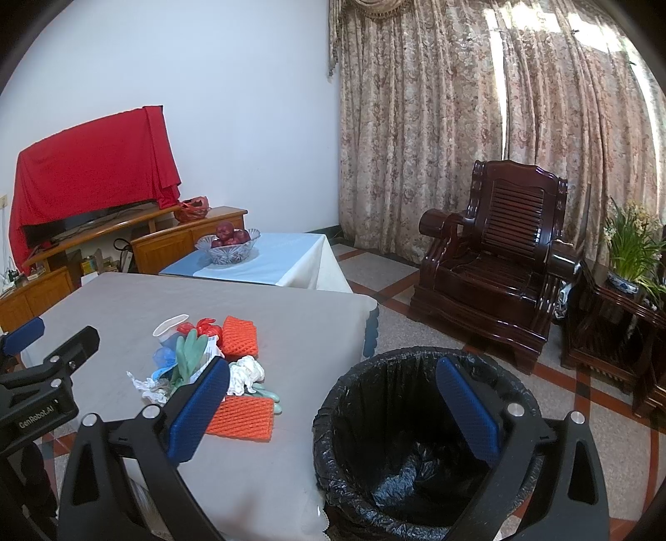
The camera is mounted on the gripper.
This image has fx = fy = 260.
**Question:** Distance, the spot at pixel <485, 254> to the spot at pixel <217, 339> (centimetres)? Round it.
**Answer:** 169 centimetres

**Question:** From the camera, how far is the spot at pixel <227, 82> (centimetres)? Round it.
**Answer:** 149 centimetres

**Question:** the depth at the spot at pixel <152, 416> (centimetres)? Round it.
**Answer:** 6 centimetres

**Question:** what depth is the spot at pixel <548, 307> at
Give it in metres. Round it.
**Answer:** 0.84 metres

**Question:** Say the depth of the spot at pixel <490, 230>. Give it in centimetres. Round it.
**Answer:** 148 centimetres

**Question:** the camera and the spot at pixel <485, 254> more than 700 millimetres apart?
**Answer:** yes

